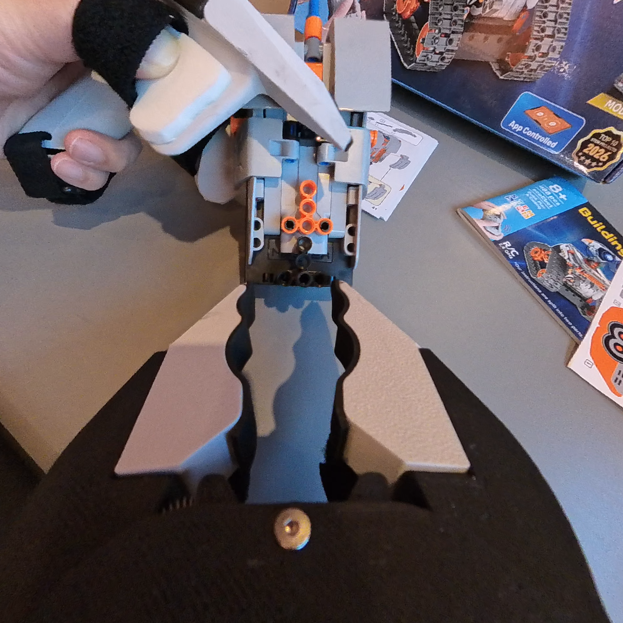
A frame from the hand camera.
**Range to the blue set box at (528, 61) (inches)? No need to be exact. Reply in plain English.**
Measured from the camera, the blue set box at (528, 61) is 10 in away.

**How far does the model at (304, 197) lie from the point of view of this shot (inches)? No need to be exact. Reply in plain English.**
The model at (304, 197) sits 6 in from the camera.

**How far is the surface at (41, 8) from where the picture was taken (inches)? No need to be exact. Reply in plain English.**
The distance between the lens and the surface at (41, 8) is 4 in.

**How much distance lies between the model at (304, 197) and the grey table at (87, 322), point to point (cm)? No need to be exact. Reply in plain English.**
Going straight from the model at (304, 197) to the grey table at (87, 322) covers 13 cm.

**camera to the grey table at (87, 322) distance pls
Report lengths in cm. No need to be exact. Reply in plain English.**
From the viewpoint of this photo, the grey table at (87, 322) is 16 cm away.

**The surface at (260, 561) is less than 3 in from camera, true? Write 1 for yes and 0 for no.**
1

